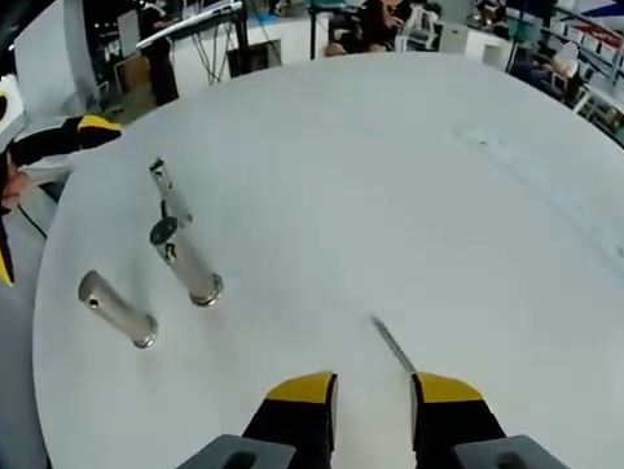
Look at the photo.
The loose cotter pin at column 390, row 341 lies at roughly 14.5 cm from the camera.
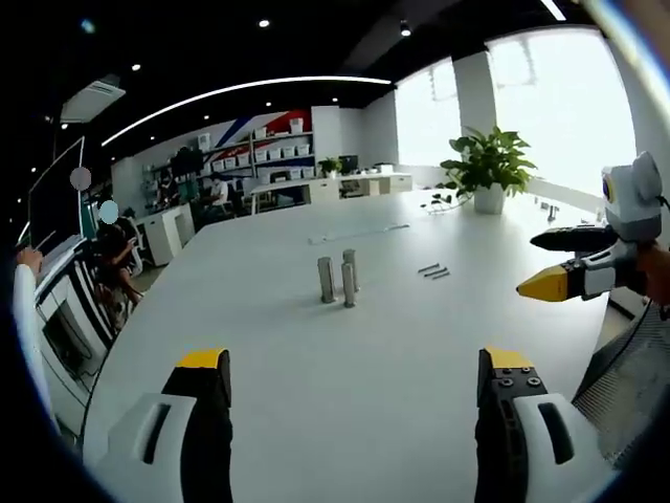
The spot at pixel column 400, row 154 lies at roughly 428.3 cm from the camera.
